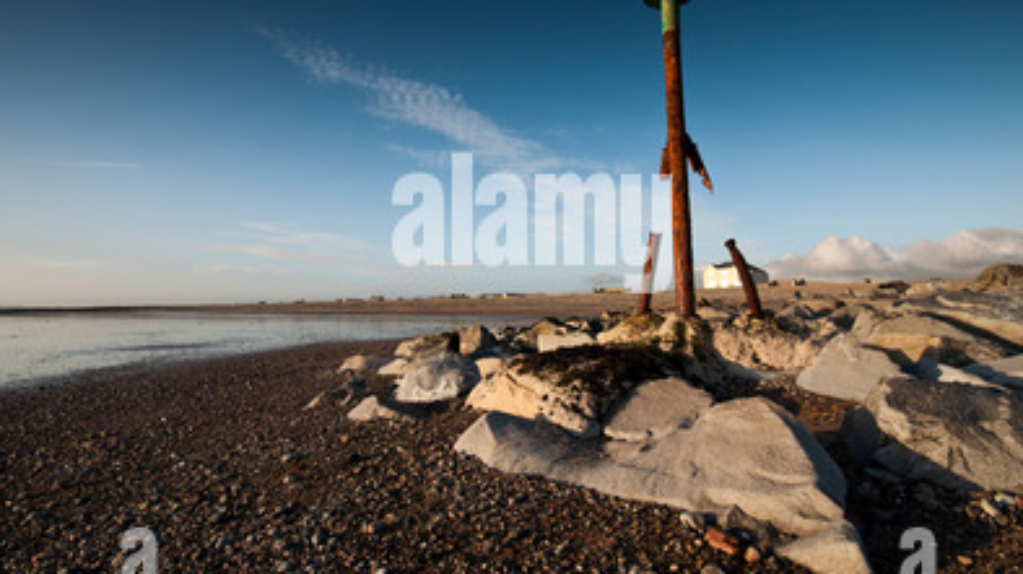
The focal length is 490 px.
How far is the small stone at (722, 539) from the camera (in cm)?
371.7
